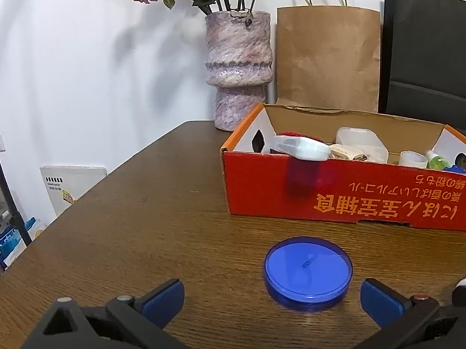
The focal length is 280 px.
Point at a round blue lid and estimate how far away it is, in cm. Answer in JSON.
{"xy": [308, 273], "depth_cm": 20.2}
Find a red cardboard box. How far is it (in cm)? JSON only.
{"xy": [367, 199], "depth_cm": 25.7}
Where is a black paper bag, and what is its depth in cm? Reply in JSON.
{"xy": [445, 61], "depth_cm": 37.9}
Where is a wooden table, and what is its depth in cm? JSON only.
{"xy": [125, 232], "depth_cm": 26.3}
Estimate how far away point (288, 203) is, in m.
0.272
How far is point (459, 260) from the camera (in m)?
0.228
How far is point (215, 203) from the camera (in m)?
0.312
